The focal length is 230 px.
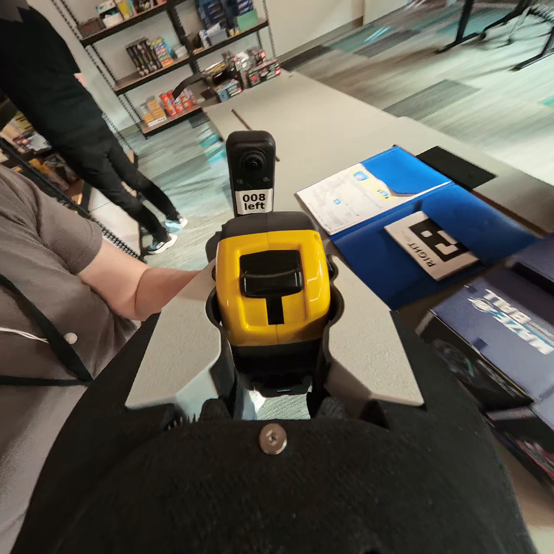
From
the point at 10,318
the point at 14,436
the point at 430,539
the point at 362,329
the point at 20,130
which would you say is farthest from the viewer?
the point at 20,130

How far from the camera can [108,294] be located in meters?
0.382

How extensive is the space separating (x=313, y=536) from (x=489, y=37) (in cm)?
481.5

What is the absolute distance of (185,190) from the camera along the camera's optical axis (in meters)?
2.628

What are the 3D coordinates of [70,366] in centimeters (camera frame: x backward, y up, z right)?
(-29.5, -11.4, -26.2)

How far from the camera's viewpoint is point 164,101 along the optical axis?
3655 millimetres

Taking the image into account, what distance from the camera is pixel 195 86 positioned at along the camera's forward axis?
2.274 m

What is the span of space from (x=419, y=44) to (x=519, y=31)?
1062 millimetres

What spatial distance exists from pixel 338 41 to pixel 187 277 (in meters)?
5.617

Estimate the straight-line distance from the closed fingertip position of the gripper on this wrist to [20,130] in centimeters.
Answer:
317.8

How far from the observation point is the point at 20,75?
51.52 inches

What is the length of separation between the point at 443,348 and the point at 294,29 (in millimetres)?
5512

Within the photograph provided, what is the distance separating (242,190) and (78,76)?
7.939 ft

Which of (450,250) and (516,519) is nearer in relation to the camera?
(516,519)

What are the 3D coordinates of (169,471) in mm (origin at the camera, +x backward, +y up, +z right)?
(-45, -38, -21)

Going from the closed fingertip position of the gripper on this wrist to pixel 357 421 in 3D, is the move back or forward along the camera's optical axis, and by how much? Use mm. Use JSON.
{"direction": "back", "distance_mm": 100}

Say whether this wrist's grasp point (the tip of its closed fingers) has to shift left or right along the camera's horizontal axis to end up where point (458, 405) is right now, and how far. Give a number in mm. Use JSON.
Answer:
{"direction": "right", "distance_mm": 48}

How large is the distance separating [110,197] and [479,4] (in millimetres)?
5511

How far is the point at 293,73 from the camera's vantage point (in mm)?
1774

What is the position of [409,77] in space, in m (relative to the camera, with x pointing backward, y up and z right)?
(-2.798, 2.399, 1.593)

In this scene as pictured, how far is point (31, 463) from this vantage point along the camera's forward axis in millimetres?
248

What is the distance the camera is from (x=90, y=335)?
0.337 meters

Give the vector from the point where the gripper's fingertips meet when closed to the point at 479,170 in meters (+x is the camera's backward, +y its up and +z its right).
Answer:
(-0.620, 0.342, 0.676)

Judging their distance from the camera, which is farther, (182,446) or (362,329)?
(362,329)

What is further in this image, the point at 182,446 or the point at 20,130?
the point at 20,130

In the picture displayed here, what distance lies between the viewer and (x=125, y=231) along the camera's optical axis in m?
2.285

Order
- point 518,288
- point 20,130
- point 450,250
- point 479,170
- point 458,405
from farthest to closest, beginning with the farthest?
point 20,130
point 479,170
point 450,250
point 518,288
point 458,405
